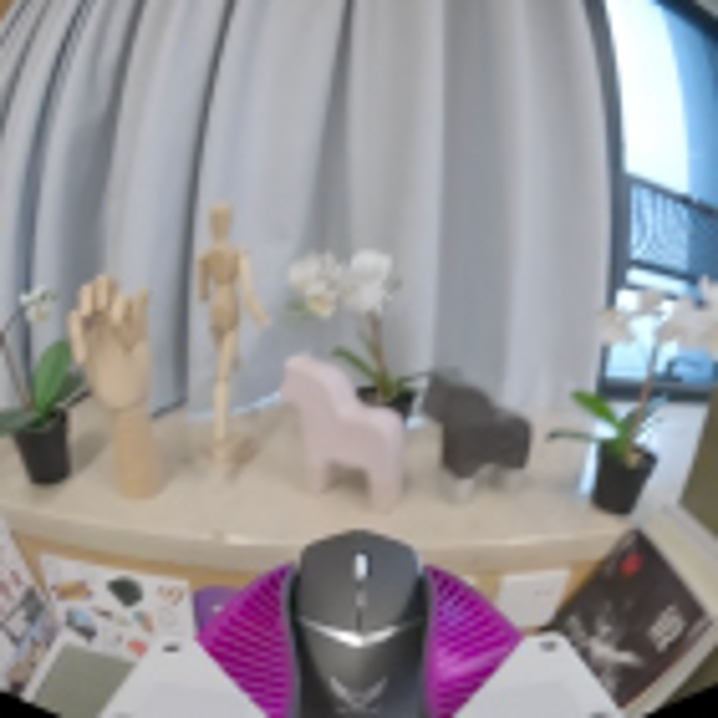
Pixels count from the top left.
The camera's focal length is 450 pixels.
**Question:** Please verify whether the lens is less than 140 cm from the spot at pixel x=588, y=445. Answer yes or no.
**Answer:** yes

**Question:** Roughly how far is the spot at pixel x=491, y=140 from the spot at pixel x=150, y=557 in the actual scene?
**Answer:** 82.0 cm

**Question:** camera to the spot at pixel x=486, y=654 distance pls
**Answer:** 8.5 cm

